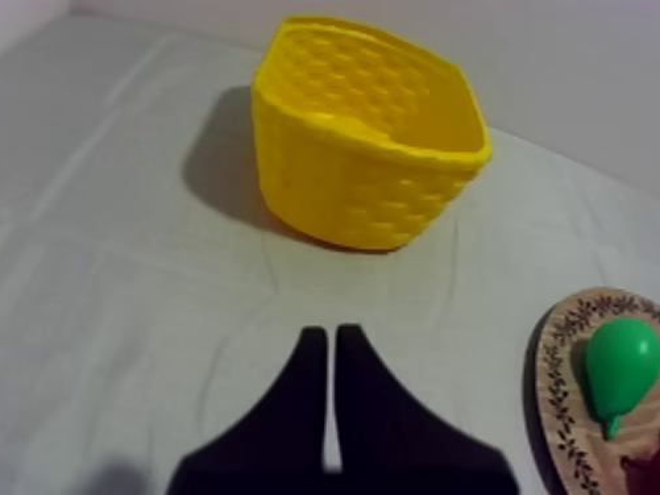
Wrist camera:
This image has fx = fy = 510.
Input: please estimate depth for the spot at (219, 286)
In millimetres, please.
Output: approx. 353 millimetres
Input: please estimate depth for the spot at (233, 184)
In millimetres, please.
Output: approx. 442 millimetres
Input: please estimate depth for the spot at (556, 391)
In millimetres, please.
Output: approx. 357 millimetres
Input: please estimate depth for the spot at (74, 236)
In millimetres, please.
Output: approx. 345 millimetres
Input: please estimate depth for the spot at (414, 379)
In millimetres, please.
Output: approx. 344 millimetres
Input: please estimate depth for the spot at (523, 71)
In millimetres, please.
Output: approx. 647 millimetres
